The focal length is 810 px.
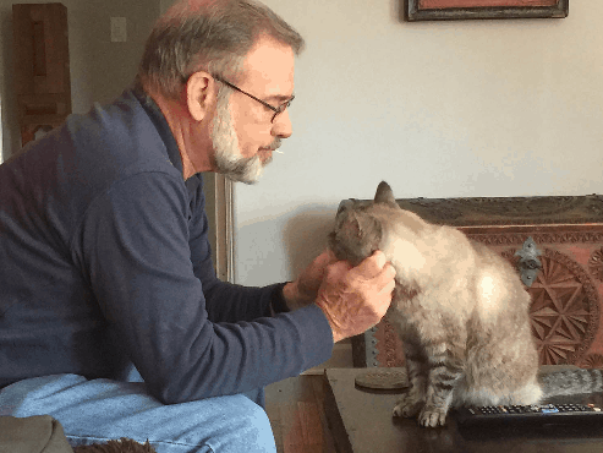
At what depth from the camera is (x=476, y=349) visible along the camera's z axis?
1448mm

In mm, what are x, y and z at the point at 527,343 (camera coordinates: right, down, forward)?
(418, 216, 1511)

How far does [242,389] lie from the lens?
128cm

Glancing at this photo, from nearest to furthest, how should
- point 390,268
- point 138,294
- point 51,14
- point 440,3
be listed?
point 138,294
point 390,268
point 440,3
point 51,14

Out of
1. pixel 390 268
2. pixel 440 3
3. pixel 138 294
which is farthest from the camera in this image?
pixel 440 3

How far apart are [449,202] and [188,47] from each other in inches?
67.4

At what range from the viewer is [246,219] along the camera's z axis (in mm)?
3214

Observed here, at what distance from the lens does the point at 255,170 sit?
154 centimetres

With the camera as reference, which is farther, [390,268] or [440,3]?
[440,3]

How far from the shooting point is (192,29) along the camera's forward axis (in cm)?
138

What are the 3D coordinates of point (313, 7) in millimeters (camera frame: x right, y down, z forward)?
(46, -841, 3114)

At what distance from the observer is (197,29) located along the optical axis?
1376mm

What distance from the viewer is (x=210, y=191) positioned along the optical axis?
5.61 m

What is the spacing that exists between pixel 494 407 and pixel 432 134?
192cm

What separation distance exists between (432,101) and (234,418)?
221 centimetres

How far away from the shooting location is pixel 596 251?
2795mm

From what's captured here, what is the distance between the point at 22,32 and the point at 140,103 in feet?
13.2

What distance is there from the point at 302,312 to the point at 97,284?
0.35m

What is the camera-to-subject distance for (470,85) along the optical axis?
3.18 m

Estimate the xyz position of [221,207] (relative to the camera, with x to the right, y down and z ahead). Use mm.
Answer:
(-336, -80, 3391)

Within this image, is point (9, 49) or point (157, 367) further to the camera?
point (9, 49)

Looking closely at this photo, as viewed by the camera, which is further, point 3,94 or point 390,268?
point 3,94

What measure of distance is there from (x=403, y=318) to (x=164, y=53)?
0.64m
